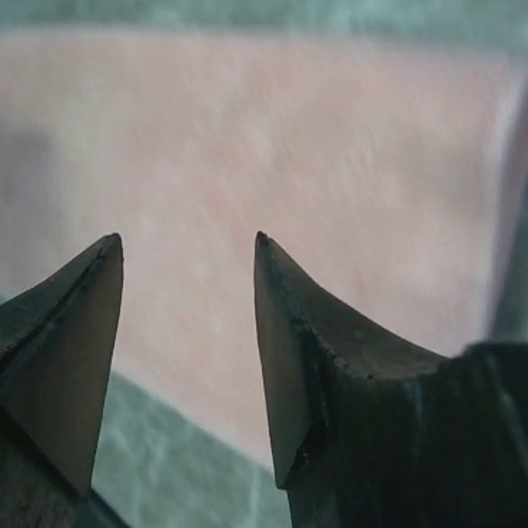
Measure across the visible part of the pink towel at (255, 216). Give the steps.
Real size: about 19.2 cm
Edge pixels: (244, 451), (265, 36)
Apparent size = sqrt((265 - 244)^2 + (451 - 36)^2) = 416 px
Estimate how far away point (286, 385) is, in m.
0.08
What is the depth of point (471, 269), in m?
0.20
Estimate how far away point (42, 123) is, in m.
0.37
